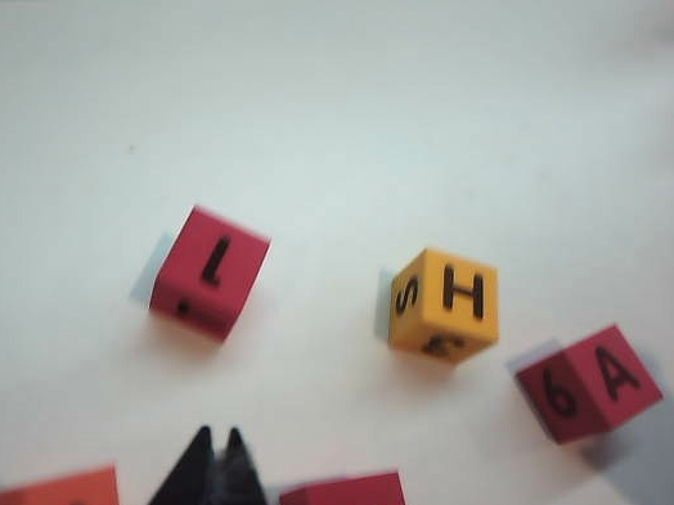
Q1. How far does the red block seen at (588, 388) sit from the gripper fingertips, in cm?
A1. 32.8

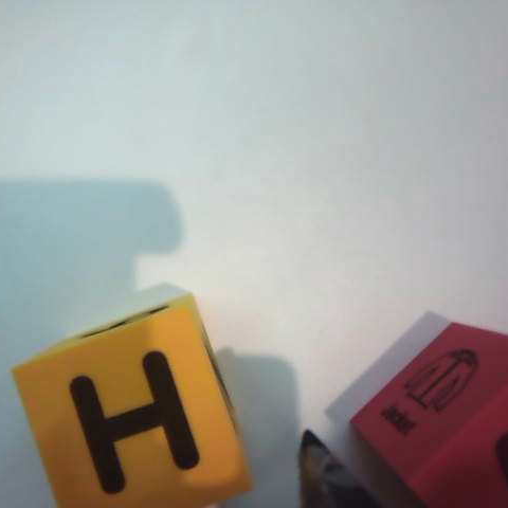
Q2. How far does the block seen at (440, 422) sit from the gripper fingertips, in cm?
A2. 8.6

